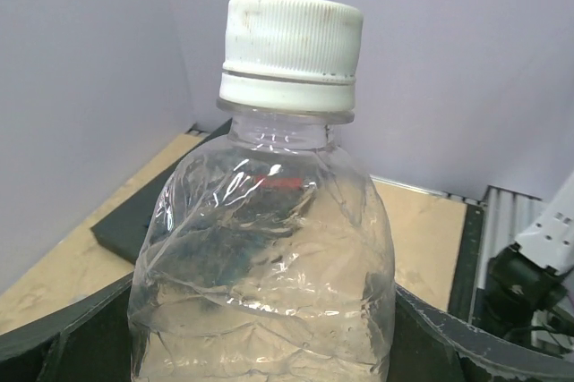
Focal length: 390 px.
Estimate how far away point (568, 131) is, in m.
0.667
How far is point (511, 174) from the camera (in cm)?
75.9
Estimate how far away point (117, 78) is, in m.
0.770
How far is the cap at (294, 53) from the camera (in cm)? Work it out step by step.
True size ≈ 3.2 cm
Endpoints: (226, 47), (358, 60)
Size in the image = √((358 − 226)² + (60 − 47)²) = 133 px
Distance = focal length × true size / size in the image = 390 × 3.2 / 133 = 9.4 cm
